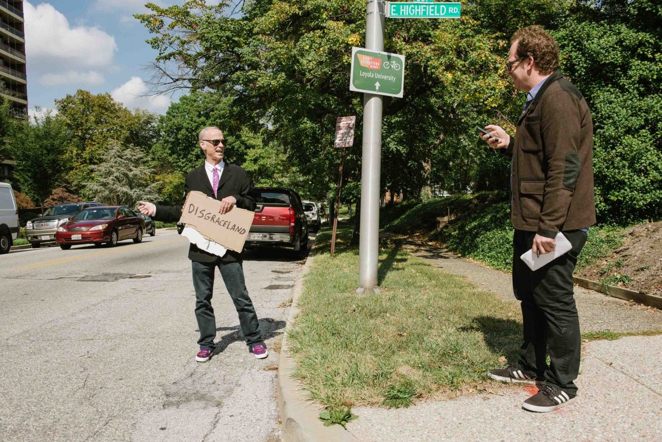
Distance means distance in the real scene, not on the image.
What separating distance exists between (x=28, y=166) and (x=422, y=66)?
29.8 m

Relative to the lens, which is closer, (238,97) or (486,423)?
(486,423)

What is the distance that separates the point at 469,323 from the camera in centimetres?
503

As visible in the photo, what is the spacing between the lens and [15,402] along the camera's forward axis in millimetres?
3570

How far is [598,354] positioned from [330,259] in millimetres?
7338

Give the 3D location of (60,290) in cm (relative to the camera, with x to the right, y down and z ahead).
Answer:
(-469, 120, 848)

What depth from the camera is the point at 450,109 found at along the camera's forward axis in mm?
13820

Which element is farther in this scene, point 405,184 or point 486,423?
point 405,184

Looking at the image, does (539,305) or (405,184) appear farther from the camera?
(405,184)

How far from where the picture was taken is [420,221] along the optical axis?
2036cm

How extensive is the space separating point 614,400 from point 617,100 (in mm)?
8109

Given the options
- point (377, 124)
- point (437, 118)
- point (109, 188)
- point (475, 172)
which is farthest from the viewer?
point (109, 188)

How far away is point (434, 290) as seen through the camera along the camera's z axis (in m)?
7.08

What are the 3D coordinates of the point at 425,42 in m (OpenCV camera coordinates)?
(2.19, -4.13, 11.31)

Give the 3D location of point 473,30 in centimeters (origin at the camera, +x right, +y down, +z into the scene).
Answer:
(342, -458, 1174)

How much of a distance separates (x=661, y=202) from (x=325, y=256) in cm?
698

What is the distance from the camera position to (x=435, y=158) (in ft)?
65.8

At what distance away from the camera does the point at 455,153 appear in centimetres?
2681

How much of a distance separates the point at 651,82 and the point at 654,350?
7.34m

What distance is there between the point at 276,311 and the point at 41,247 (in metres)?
17.2

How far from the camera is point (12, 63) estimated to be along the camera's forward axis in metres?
59.4

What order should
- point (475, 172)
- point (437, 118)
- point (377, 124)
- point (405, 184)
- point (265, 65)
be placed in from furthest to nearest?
point (475, 172) → point (405, 184) → point (437, 118) → point (265, 65) → point (377, 124)

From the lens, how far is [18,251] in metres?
18.1
